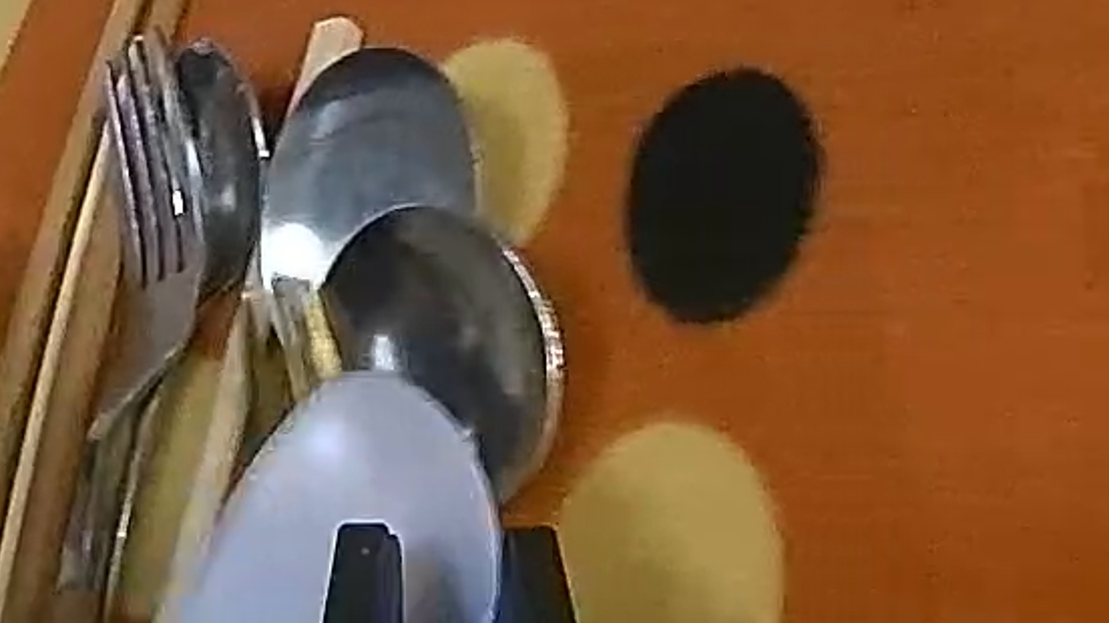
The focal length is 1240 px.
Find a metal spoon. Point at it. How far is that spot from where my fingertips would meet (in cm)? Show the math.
Where the fingertips would meet: pixel (425, 593), depth ≈ 12.9 cm
Metal spoon: pixel (422, 300), depth ≈ 14.9 cm
Forward = object depth - fingertip depth = 14.9 - 12.9 = 2.0 cm
Right of the fingertips ≈ 0.0 cm
Down from the fingertips ≈ -3.1 cm
Distance = √(forward² + right² + down²) = √(2.0² + 0.0² + (-3.1)²) = 3.7 cm
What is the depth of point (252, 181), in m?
0.20
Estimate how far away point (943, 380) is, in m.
0.13
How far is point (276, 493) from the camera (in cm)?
14.3
